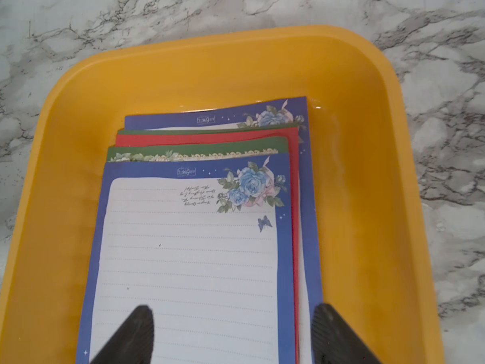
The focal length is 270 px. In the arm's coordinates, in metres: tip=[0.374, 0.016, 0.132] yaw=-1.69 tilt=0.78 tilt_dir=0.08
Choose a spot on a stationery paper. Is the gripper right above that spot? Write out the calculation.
Stationery paper: at (192, 262)
Spot straight below the gripper: (255, 289)
Gap right in the picture ≈ -0.048 m
Gap up in the picture ≈ 0.016 m
Picture right, in the arm's axes = (cos(yaw), sin(yaw)) = (cos(-1.69), sin(-1.69)) = (-0.119, -0.993)
Picture up, in the arm's axes = (-sin(yaw), cos(yaw)) = (0.993, -0.119)
Move = gap right × picture right + gap up × picture up = -0.048 × (-0.119, -0.993) + 0.016 × (0.993, -0.119) = (0.022, 0.046) m
Goal = tip + move = (0.374, 0.016) + (0.022, 0.046) = (0.396, 0.062) m
Distance to move = √(0.022² + 0.046²) = 0.051 m
Lined up (within 0.02 m)? 0.051 ≥ 0.02, so no
